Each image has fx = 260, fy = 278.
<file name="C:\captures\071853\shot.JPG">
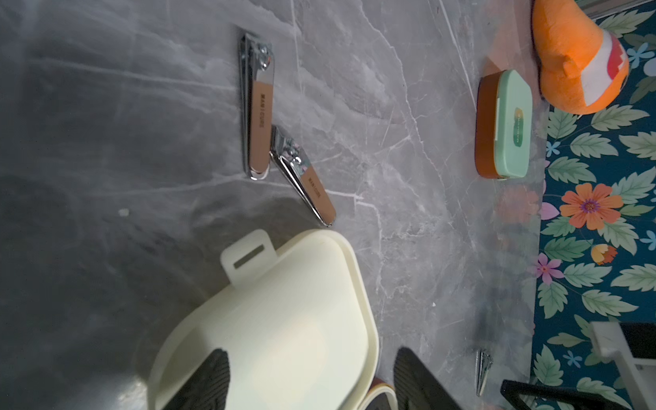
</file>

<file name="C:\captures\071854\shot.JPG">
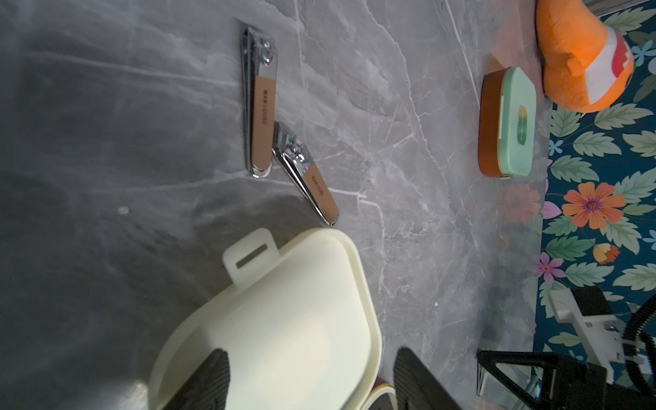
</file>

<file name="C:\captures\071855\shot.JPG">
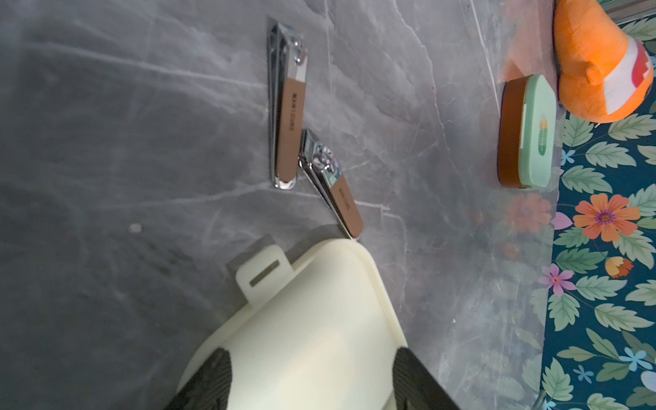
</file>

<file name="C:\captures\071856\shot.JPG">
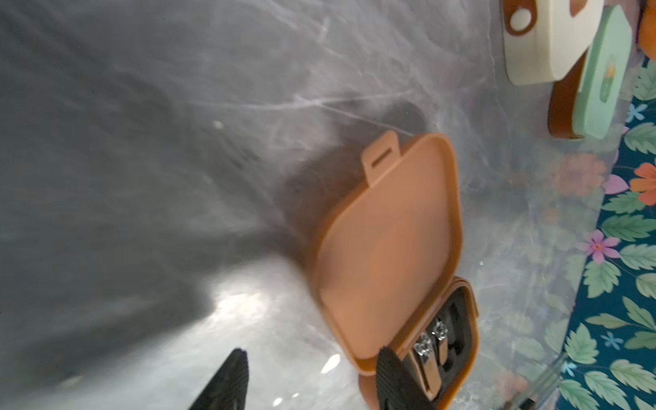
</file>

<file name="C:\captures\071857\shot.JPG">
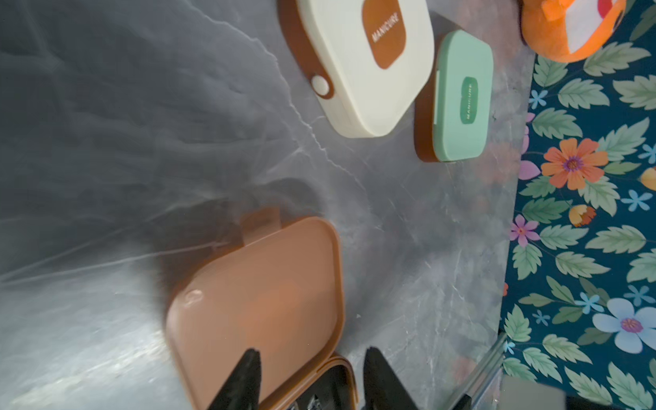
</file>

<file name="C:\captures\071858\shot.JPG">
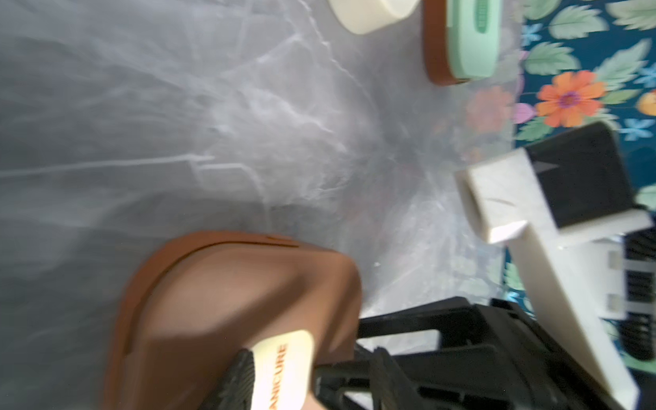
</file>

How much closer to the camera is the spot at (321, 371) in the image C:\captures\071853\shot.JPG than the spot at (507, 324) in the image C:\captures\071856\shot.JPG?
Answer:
7.3 inches
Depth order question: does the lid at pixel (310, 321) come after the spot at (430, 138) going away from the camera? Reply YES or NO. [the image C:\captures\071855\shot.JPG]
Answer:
NO
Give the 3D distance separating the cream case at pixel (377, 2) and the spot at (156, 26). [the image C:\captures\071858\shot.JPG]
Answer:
Approximately 3.9 inches
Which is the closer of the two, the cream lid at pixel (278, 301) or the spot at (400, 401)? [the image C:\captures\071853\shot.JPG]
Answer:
The spot at (400, 401)
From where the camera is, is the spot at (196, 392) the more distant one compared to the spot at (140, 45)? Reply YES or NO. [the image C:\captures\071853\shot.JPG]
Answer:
NO
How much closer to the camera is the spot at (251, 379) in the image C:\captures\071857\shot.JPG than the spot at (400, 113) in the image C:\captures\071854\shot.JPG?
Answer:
4.7 inches
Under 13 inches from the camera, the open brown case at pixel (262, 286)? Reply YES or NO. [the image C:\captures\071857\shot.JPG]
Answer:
YES
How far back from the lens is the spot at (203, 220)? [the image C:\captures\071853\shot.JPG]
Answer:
Approximately 4.3 inches
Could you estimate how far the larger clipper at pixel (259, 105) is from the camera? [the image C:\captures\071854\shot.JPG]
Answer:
Approximately 4.5 inches
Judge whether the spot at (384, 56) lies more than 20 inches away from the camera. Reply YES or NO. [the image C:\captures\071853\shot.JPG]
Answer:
NO
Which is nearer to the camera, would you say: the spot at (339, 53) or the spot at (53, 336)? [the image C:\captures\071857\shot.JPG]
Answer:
The spot at (53, 336)
